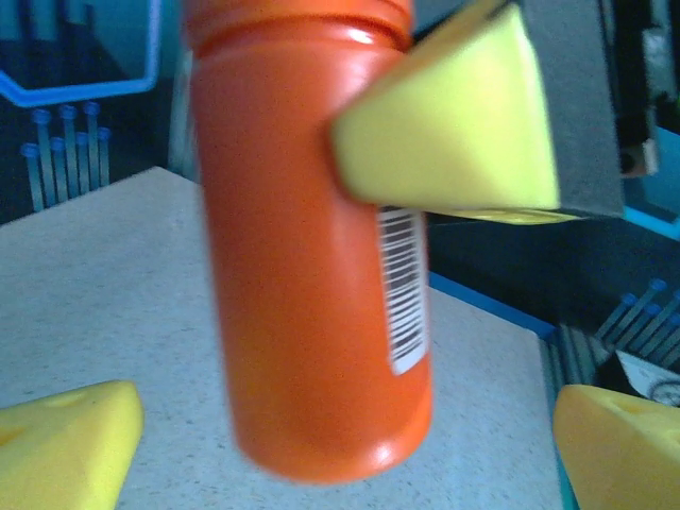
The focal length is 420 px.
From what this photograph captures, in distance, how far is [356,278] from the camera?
0.255 ft

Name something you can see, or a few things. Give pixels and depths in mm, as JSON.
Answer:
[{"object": "orange bottle", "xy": [308, 266], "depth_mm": 76}]

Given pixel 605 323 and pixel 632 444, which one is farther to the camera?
pixel 605 323

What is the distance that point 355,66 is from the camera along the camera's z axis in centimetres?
7.2

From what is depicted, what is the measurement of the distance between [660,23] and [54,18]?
0.578 meters

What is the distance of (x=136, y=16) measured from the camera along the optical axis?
1.833 ft

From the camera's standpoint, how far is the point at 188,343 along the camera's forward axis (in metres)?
0.437

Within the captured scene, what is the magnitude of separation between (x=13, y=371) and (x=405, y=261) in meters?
0.417

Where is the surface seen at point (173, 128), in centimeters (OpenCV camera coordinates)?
(-29.3, -22.2, 72.4)

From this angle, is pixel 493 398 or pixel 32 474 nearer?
pixel 32 474

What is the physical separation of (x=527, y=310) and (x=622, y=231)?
0.189m

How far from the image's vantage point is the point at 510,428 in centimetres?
46.6

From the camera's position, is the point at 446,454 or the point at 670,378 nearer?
the point at 446,454

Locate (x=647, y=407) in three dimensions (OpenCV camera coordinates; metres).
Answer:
(0.054, 0.027, 0.071)

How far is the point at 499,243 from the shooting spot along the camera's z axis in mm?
665

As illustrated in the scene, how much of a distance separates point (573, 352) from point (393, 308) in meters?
0.660

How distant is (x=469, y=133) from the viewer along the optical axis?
0.067m

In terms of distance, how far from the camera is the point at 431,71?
0.066m
